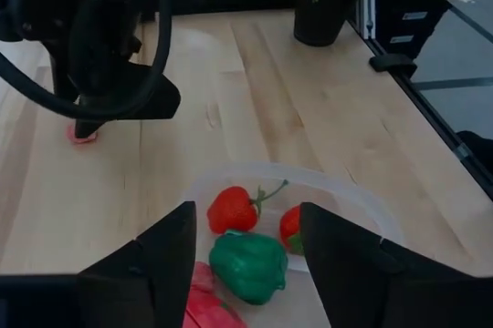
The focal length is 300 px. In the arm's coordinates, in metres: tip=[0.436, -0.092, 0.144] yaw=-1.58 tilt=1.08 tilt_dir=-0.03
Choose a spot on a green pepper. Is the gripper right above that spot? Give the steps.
Green pepper: at (246, 264)
Spot straight below the gripper: (234, 305)
Error right in the image: about 0.008 m
Error up in the image: about 0.023 m
Image right, in the arm's axes = (cos(yaw), sin(yaw)) = (cos(-1.58), sin(-1.58)) = (-0.009, -1.000)
Image up, in the arm's axes = (-sin(yaw), cos(yaw)) = (1.000, -0.009)
Move = error right * image right + error up * image up = 0.008 * (-0.009, -1.000) + 0.023 * (1.000, -0.009) = (0.023, -0.008) m
New position = tip + move = (0.436, -0.092) + (0.023, -0.008) = (0.459, -0.100) m
Distance to move = sqrt(0.023^2 + (-0.008)^2) = 0.024 m
Lined up (within 0.02 m)? 0.024 >= 0.02, so no
